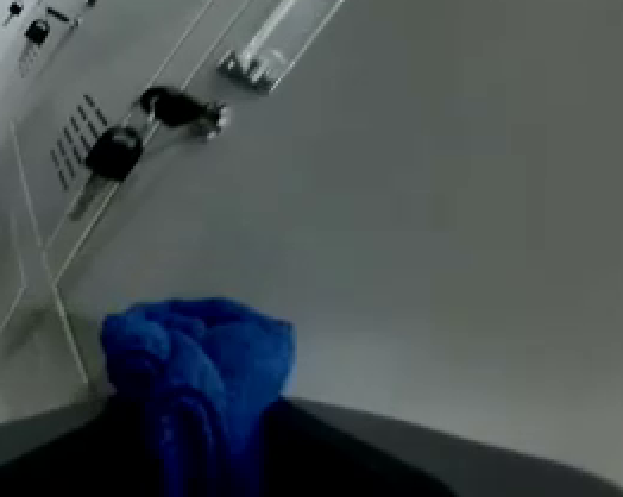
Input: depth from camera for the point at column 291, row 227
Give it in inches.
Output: I'd say 4.8in.
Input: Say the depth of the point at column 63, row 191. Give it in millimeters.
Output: It's about 200mm away.
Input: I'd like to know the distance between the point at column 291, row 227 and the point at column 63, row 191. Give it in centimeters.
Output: About 18.0cm, straight-line.
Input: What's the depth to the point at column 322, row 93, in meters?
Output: The camera is 0.127m from the point at column 322, row 93.
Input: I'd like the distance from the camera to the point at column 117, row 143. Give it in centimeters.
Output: Approximately 12.9cm.
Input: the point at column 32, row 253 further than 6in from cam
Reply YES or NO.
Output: YES
